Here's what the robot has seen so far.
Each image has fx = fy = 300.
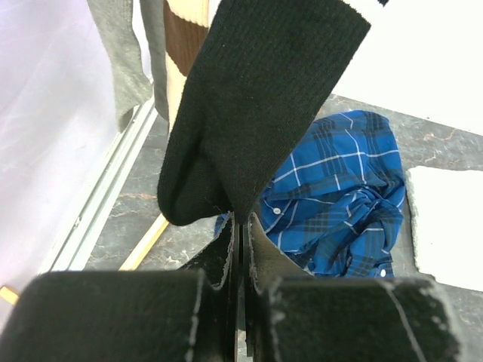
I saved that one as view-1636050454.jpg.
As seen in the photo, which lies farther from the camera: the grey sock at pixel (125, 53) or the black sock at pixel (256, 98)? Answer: the grey sock
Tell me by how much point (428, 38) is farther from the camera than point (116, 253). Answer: 98 millimeters
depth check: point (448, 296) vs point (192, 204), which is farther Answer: point (448, 296)
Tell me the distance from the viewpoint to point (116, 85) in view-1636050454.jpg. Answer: 319 millimeters
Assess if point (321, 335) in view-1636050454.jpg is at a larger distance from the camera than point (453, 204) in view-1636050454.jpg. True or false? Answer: false
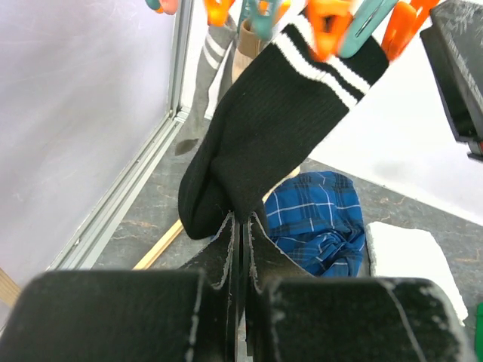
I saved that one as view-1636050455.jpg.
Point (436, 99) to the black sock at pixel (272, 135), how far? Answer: 731 millimeters
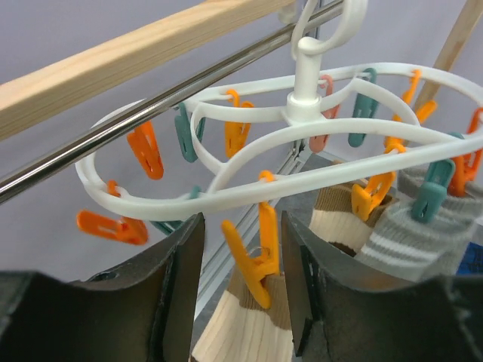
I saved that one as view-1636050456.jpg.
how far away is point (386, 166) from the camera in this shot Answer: 178 millimeters
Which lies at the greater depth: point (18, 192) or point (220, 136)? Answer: point (220, 136)
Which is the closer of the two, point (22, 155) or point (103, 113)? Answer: point (22, 155)
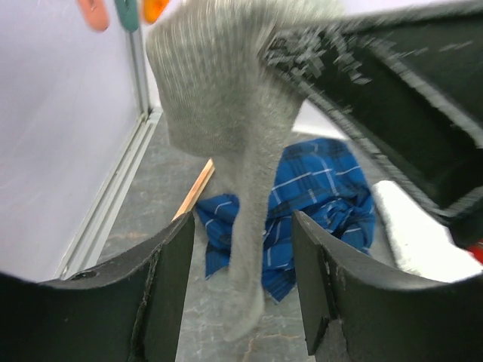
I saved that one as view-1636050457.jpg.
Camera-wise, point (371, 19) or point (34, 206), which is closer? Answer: point (371, 19)
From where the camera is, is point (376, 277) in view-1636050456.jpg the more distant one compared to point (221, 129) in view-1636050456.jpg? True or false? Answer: false
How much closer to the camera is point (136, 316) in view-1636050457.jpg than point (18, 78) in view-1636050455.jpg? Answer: 260 millimeters
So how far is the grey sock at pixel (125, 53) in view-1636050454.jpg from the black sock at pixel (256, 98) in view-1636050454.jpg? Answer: 224 millimeters
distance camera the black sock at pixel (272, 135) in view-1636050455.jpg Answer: 128 millimeters
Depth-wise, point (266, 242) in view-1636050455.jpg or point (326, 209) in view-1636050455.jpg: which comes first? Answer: point (266, 242) in view-1636050455.jpg
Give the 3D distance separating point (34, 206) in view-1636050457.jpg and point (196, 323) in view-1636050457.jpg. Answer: 309 millimeters
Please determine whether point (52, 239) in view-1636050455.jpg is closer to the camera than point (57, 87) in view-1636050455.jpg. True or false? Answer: false
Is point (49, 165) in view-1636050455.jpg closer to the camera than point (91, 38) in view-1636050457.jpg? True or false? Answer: true
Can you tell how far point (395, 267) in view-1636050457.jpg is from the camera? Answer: 578 millimeters
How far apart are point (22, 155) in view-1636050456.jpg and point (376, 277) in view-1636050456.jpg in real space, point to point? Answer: 321 millimeters
